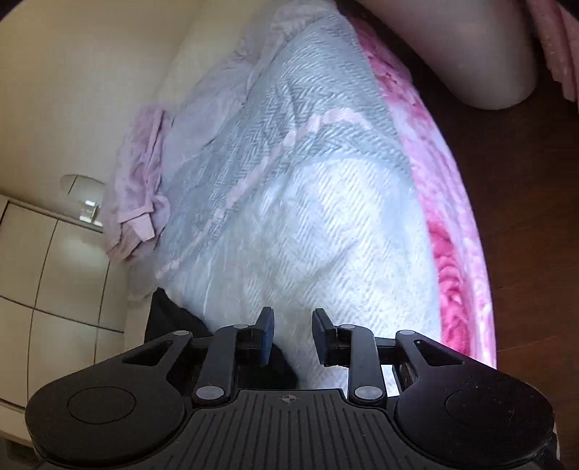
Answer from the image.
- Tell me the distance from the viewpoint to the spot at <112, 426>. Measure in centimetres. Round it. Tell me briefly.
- 4 cm from the camera.
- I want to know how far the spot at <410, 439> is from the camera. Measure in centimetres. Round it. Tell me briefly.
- The depth is 4 cm.
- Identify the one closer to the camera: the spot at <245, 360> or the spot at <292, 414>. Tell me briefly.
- The spot at <292, 414> is closest.
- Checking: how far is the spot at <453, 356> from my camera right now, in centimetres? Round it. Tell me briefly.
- 7 cm.
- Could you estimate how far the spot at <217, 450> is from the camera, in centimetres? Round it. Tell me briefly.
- Depth: 4 cm.
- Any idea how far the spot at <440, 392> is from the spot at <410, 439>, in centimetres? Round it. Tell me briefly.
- 2 cm
